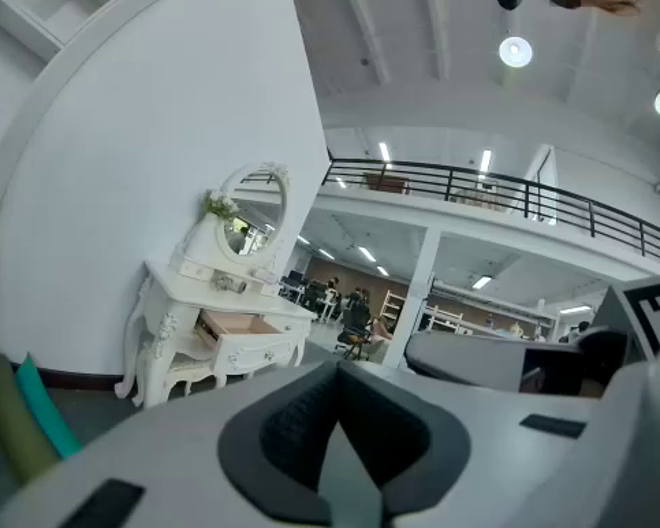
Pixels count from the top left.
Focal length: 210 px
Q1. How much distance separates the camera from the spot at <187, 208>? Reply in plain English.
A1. It's roughly 2.8 feet from the lens.

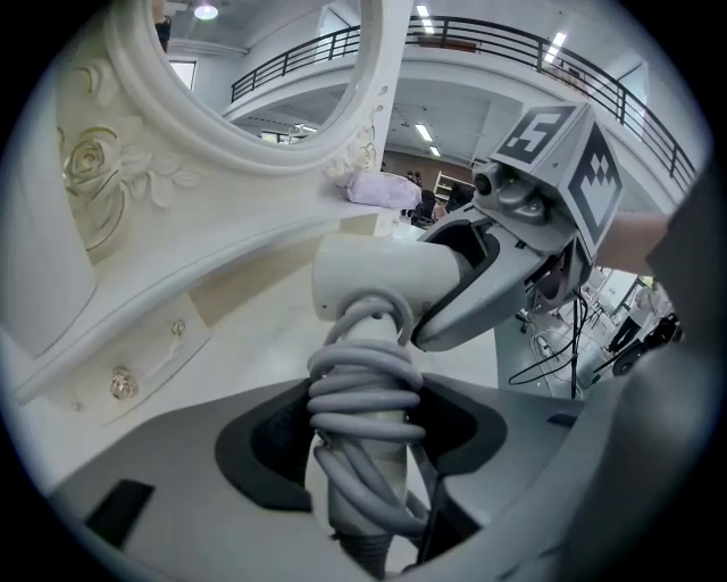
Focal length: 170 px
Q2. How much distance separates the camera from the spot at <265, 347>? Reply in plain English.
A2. It's roughly 0.5 feet from the lens.

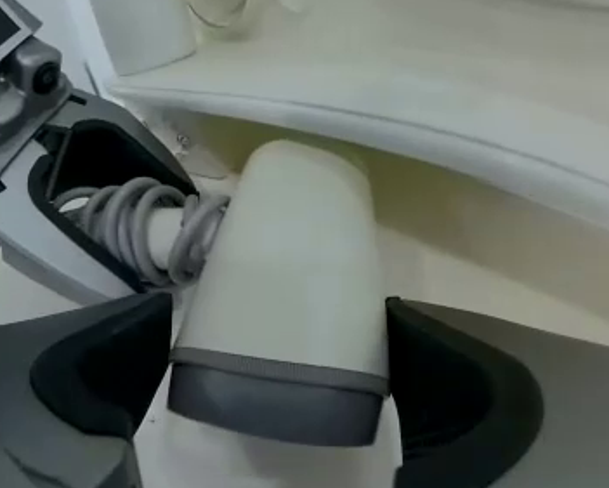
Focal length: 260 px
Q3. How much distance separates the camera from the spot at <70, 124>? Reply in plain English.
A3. It's roughly 0.3 feet from the lens.

